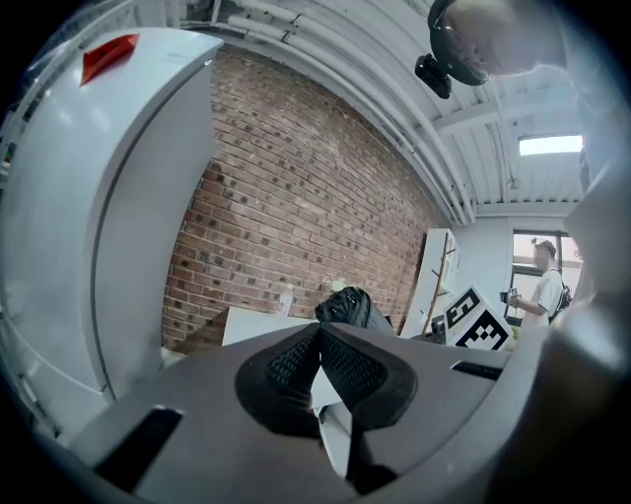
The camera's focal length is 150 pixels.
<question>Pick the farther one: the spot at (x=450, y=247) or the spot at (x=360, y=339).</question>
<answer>The spot at (x=450, y=247)</answer>
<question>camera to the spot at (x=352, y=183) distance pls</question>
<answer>40.5 inches</answer>
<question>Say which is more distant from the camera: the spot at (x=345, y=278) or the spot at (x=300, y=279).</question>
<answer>The spot at (x=345, y=278)</answer>
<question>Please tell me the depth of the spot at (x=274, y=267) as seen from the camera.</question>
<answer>32.1 inches</answer>
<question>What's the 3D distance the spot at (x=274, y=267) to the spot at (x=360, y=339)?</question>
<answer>30.7 inches</answer>
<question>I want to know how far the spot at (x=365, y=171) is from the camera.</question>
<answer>42.7 inches</answer>
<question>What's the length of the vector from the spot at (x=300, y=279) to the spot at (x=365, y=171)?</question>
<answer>38.0 inches</answer>
